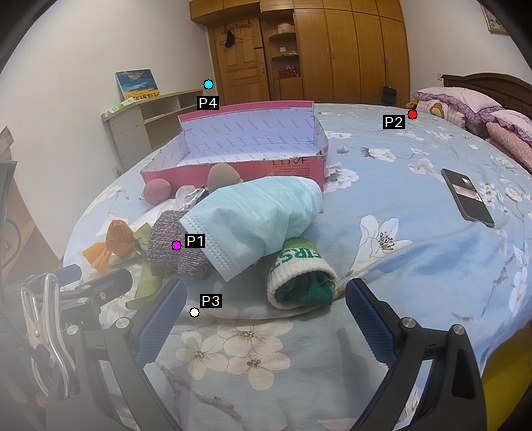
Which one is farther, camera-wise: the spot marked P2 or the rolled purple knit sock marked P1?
the spot marked P2
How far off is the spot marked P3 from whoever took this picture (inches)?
5.2 inches
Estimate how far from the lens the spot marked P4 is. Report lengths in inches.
103.7 inches
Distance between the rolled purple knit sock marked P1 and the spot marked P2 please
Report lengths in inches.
51.5 inches
